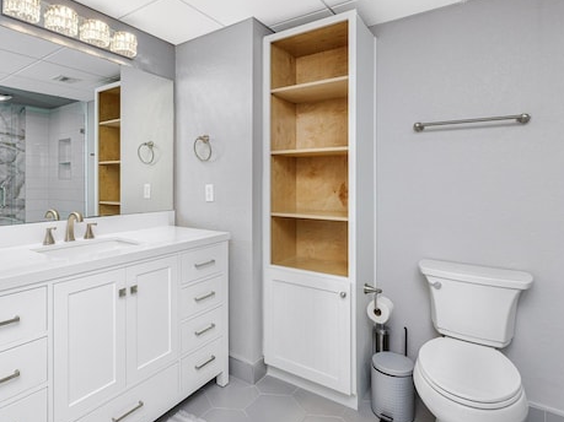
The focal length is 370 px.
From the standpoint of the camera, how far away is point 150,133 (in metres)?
2.37

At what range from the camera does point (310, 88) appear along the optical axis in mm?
2241

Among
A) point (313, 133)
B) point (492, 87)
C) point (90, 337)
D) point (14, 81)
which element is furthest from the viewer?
point (313, 133)

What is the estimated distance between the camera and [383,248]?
2.33 meters

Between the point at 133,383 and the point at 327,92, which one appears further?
the point at 327,92

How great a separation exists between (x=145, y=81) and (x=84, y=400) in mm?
1850

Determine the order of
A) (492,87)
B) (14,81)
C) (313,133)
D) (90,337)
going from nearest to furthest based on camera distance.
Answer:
(90,337) → (14,81) → (492,87) → (313,133)

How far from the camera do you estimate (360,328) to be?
211 centimetres

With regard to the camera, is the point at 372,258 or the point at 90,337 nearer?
the point at 90,337

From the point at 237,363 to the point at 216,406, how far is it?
0.35 m

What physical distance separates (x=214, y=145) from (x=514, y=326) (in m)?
1.92

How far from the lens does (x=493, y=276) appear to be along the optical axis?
1887 millimetres

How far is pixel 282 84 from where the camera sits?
2.43 metres

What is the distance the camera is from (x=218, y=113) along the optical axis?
2.35 m

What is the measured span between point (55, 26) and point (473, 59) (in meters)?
2.17

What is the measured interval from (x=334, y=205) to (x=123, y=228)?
1.36 m

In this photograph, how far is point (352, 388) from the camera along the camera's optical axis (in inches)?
80.3

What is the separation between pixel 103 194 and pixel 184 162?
623mm

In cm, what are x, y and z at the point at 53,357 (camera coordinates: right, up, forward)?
(-86, -55, 128)

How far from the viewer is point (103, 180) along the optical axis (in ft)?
6.80

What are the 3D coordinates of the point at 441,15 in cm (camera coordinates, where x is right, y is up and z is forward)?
(87, 107, 218)

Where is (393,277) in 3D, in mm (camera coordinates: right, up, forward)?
(666, -410, 2296)

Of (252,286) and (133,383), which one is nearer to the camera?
(133,383)
